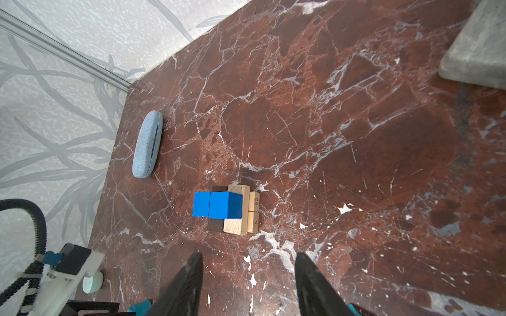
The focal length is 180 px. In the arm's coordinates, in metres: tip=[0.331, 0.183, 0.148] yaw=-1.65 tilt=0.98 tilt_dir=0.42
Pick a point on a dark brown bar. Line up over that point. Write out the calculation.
Dark brown bar: at (216, 225)
Spot straight below the gripper: (315, 243)
Offset right in the picture ≈ -0.123 m
Offset up in the picture ≈ 0.018 m
Picture right, in the arm's axes = (cos(yaw), sin(yaw)) = (cos(-1.65), sin(-1.65)) = (-0.079, -0.997)
Picture up, in the arm's axes = (-sin(yaw), cos(yaw)) = (0.997, -0.079)
Move = offset right * picture right + offset up * picture up = -0.123 * (-0.079, -0.997) + 0.018 * (0.997, -0.079) = (0.028, 0.121) m
Target = tip + move = (0.331, 0.183) + (0.028, 0.121) = (0.359, 0.304) m
Distance to move = sqrt(0.028^2 + 0.121^2) = 0.124 m
Lined up already (within 0.02 m)? 0.124 >= 0.02, so no
